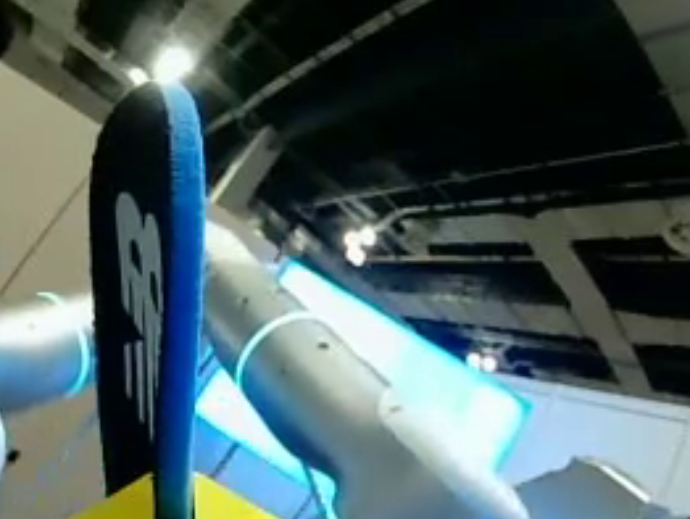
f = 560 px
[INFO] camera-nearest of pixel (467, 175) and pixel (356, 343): pixel (356, 343)
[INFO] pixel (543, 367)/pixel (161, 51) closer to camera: pixel (161, 51)
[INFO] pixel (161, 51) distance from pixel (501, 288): 6.85 m
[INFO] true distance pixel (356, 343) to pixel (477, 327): 8.71 m
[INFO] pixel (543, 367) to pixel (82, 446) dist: 9.67 m
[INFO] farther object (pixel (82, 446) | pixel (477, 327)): pixel (477, 327)
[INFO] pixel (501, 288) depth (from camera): 9.48 m
